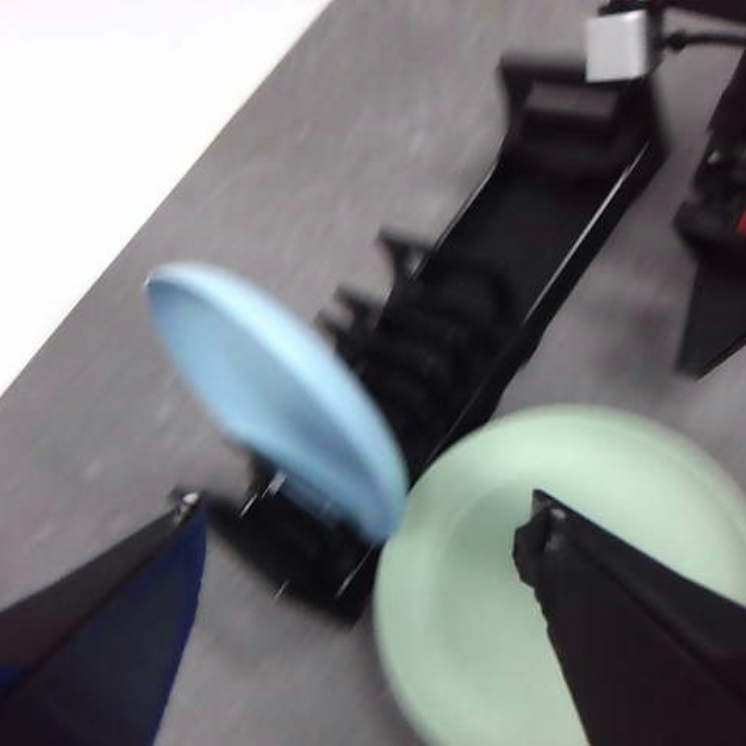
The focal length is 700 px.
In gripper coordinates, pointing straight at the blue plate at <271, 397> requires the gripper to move down.
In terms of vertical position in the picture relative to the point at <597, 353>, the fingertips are further down.
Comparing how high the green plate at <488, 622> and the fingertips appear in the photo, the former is lower.
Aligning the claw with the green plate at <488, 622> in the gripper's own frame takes 0.069 m right and 0.203 m down.
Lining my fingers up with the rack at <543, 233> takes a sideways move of 0.128 m right.
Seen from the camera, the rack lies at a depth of 0.514 m.
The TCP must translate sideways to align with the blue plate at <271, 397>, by 0.064 m left.
